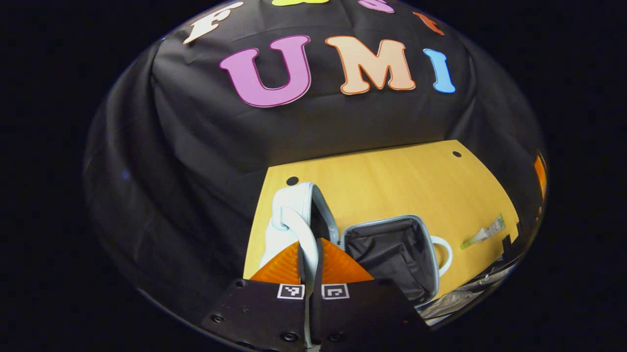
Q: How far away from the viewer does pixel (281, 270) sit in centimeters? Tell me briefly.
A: The depth at pixel (281, 270) is 8.5 cm.
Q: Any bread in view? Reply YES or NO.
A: NO.
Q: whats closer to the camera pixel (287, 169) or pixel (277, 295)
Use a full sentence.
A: Out of pixel (287, 169) and pixel (277, 295), closest to the camera is pixel (277, 295).
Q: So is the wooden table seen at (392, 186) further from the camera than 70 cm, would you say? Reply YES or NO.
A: NO.
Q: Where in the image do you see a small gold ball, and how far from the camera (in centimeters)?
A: I don't see any small gold ball in this image.
